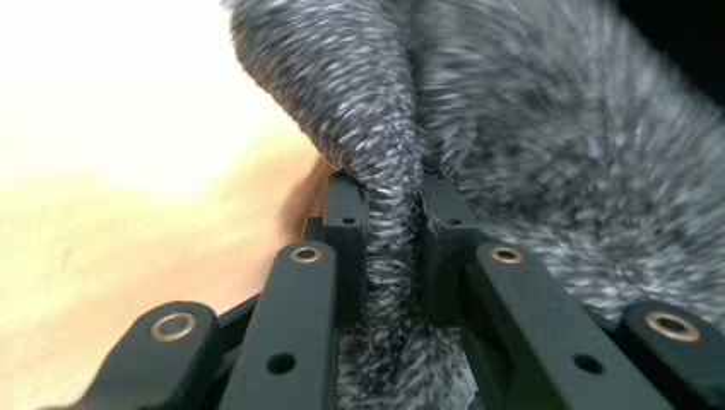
Query: Which one is more in the foreground, the surface at column 111, row 151 or the surface at column 41, row 303?
Result: The surface at column 41, row 303
Query: The surface at column 517, row 390 — depth? A rough figure will do. Say it as you would aloud.
Result: Six centimetres
Query: how far between the surface at column 522, row 270 and the surface at column 659, row 310
A rough figure will do. Say it as you would aloud.
Result: Two centimetres
Query: Guess how far the surface at column 522, row 270 is from the lens. A rough figure will do. Say it as you would aloud.
Result: Seven centimetres
Query: Depth of the surface at column 294, row 144 from the viewer? A rough figure will do. Say it as you would aloud.
Result: Twenty-eight centimetres
Query: Identify whichever of the surface at column 505, row 84 and the surface at column 659, row 310 lies farther from the camera.
Result: The surface at column 505, row 84
Query: Taking depth into account, what's the distance between the surface at column 294, row 144 and the surface at column 517, row 390? A rough figure will do. Say it as you would aloud.
Result: Twenty-five centimetres
Query: Give an estimate of the distance between the surface at column 111, row 151 and the surface at column 505, row 84. A rough figure will do. Say it as you would aloud.
Result: Twenty-three centimetres
